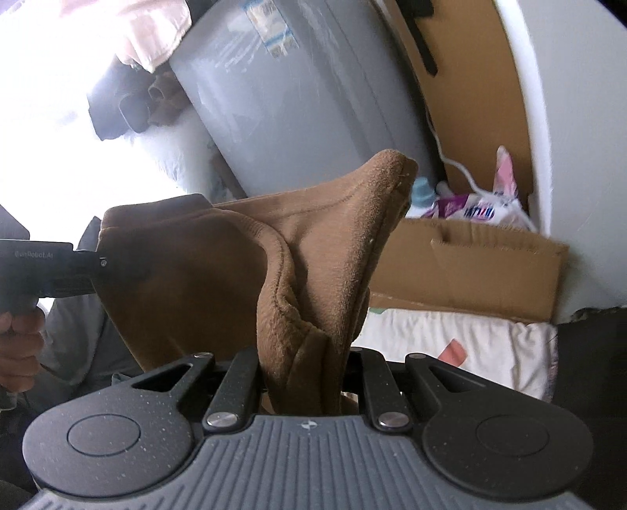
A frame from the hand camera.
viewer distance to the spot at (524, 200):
58.6 centimetres.
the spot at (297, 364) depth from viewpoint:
8.7 centimetres.
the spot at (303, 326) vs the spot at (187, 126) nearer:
The spot at (303, 326).
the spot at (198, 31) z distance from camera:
45.2 centimetres.
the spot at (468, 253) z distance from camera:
45.2 centimetres.
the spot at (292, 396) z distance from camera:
8.7 centimetres.
